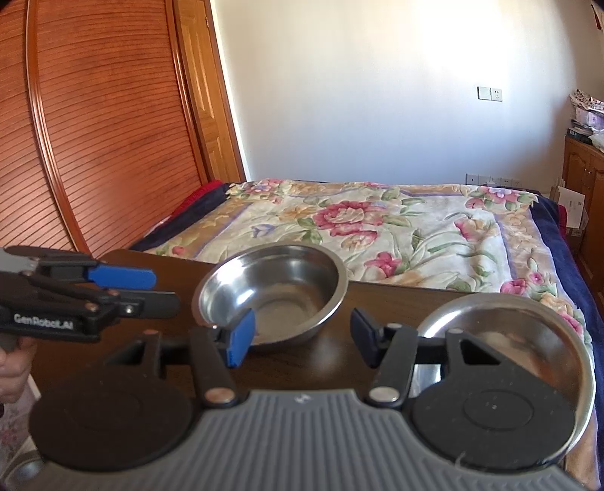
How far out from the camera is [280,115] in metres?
1.942

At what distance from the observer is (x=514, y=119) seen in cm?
125.5

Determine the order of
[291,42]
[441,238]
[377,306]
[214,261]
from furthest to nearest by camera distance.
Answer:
[291,42], [214,261], [441,238], [377,306]

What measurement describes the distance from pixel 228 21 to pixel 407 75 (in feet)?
4.787

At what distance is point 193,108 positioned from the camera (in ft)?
3.629

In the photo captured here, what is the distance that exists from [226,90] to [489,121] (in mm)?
1960

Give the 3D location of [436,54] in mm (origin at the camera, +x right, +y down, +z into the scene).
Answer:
(827, -1199, 1280)

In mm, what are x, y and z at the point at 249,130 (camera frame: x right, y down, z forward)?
(-442, -960, 2116)

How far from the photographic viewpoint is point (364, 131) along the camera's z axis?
69.46 inches

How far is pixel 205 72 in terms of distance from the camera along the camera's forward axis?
1733 mm

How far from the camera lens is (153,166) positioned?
99.5 centimetres

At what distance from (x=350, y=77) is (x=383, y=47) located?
31.8cm

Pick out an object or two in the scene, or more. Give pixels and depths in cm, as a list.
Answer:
- wardrobe door (94,132): 71.8 cm

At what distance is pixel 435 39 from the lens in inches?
48.30

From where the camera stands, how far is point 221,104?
6.370 feet

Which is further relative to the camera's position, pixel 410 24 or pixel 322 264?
pixel 410 24

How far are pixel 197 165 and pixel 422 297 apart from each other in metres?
1.236
